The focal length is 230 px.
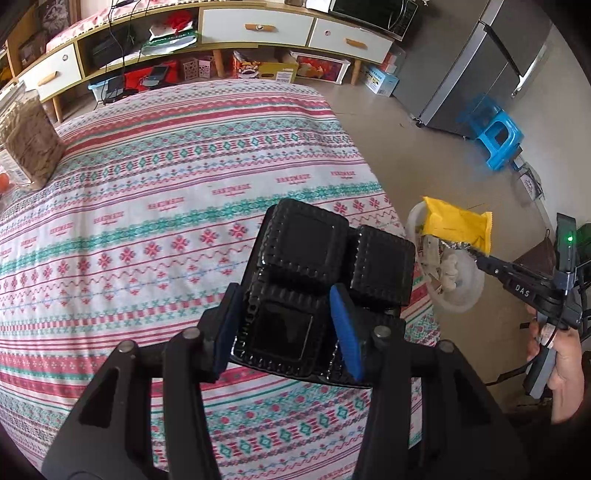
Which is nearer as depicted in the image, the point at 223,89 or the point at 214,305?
the point at 214,305

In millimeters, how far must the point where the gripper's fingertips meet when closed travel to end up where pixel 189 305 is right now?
92

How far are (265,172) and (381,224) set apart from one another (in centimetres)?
14.8

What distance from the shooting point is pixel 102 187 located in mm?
195

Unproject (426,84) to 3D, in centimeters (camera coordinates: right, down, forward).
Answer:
(78.1, -82.5, 87.7)

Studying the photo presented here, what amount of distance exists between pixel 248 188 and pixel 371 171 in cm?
17.6

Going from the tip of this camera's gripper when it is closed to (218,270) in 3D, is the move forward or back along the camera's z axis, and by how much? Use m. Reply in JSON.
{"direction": "forward", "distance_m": 0.058}

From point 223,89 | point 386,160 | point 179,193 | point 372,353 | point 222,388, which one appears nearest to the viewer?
point 372,353

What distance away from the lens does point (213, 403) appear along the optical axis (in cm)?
13.6

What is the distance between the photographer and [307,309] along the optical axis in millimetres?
113

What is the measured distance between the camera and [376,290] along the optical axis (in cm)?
12.1

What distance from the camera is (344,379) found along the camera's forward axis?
0.104m

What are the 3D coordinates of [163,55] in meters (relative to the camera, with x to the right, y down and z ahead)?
(-0.489, -0.706, 0.598)

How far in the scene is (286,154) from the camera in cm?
26.4

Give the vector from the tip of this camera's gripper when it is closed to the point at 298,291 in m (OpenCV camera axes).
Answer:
(0.007, -0.003, -0.011)

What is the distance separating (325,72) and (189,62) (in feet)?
2.275

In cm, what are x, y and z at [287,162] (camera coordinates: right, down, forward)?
(0.2, -8.3, 25.8)

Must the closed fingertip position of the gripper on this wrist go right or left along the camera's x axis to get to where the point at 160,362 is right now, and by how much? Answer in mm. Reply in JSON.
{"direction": "left", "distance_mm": 46}

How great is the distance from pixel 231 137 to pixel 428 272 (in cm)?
35.2

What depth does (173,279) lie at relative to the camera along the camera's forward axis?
0.579 ft

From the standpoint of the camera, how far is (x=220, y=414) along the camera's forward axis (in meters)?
0.133

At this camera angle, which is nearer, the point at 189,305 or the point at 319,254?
the point at 319,254

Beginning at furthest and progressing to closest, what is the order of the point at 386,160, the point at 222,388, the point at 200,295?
1. the point at 386,160
2. the point at 200,295
3. the point at 222,388

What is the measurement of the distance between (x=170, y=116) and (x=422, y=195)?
0.875 m

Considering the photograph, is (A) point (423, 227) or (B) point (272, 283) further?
(A) point (423, 227)

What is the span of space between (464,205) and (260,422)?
1167 mm

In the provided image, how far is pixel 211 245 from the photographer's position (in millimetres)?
197
